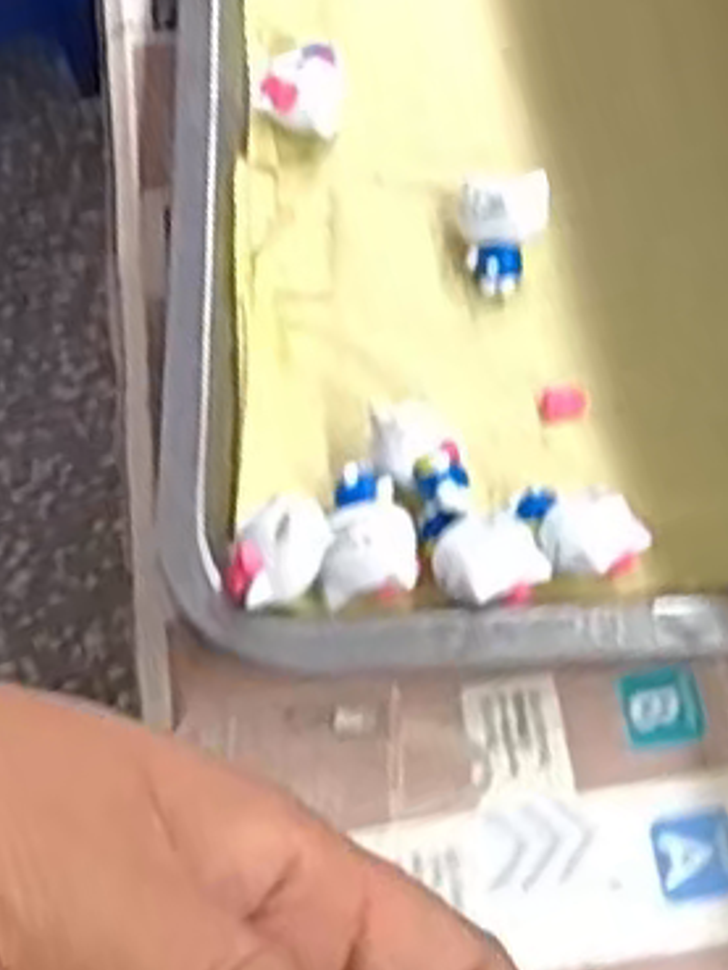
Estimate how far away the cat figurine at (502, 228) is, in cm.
42.3
